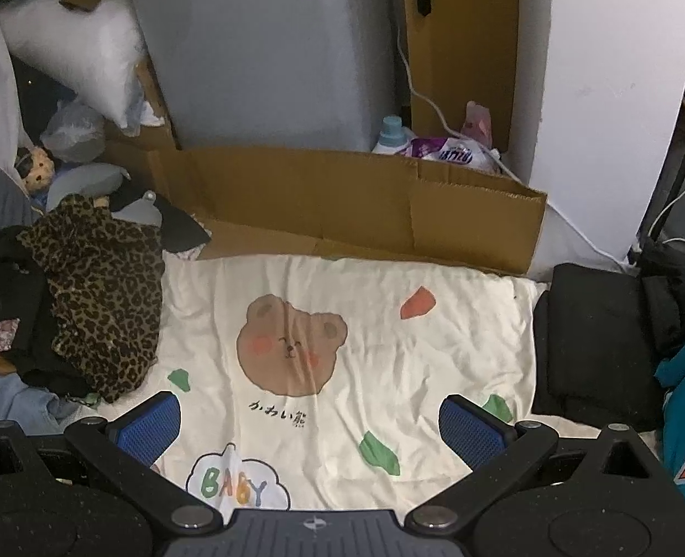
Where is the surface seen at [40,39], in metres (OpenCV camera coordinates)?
(-0.631, -0.526, 0.594)

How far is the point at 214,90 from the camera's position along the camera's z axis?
2.460 feet

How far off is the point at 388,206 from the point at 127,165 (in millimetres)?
638

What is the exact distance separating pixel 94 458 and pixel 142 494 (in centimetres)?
1.6

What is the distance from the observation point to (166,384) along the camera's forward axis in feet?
2.168

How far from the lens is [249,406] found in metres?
0.621

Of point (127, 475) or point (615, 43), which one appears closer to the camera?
point (127, 475)

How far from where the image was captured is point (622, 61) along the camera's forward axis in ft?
1.331

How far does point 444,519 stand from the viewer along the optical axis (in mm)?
56

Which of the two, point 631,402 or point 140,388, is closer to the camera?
point 631,402

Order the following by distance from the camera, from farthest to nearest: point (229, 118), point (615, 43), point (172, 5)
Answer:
point (229, 118) > point (172, 5) > point (615, 43)

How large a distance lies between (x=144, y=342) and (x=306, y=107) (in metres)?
0.521

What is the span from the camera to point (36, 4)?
554 mm

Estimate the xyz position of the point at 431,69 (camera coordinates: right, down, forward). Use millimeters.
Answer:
(198, -458, 813)

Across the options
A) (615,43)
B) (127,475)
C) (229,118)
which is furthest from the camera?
(229,118)

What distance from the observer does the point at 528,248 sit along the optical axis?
68.0 cm

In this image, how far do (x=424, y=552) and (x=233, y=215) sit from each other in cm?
95.6

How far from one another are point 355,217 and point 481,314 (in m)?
0.305

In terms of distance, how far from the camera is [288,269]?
0.816 m

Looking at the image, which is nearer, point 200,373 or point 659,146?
point 659,146

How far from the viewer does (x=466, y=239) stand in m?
0.722

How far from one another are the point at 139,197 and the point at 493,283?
811mm

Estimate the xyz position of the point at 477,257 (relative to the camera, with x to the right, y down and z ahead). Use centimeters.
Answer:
(25.3, -4.1, 74.6)
